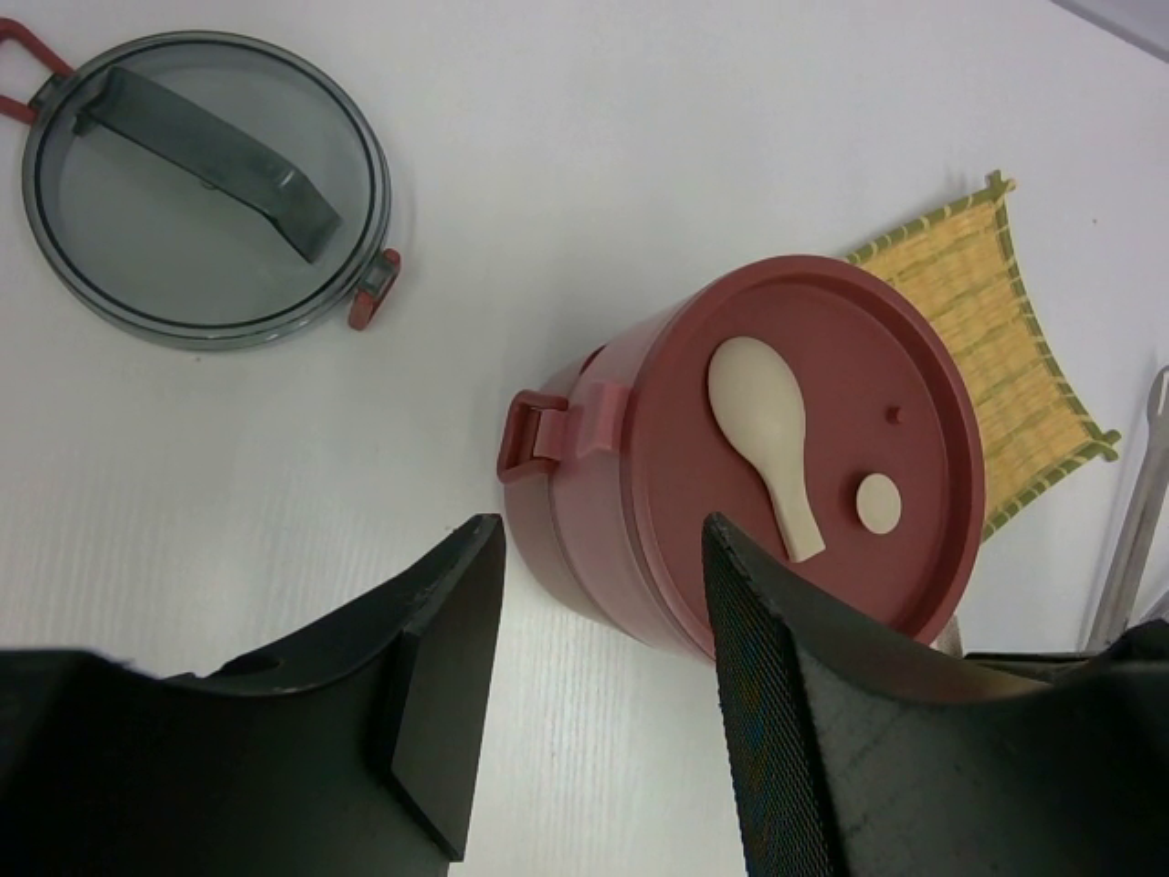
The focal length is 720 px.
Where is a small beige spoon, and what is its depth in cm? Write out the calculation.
Pixel: (753, 388)
Edges: (727, 342), (815, 519)
Span in the image = sqrt((815 - 727)**2 + (519 - 342)**2) = 198 px
Real span ~ 6.7 cm
Distance = focal length * real span / span in the image = 720 * 6.7 / 198 = 24.4 cm
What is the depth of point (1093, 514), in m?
0.530
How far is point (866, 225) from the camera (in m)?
0.471
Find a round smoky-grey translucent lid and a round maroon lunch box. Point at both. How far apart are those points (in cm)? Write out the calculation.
Round smoky-grey translucent lid: pixel (209, 178), depth ~ 26.8 cm
Round maroon lunch box: pixel (618, 461), depth ~ 21.3 cm
Difference across the image ~ 18.6 cm
Depth difference = 26.8 - 21.3 = 5.5 cm
Straight-line distance = sqrt(difference across the image**2 + depth difference**2) = sqrt(18.6**2 + 5.5**2) = 19.4 cm
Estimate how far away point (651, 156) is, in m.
0.413
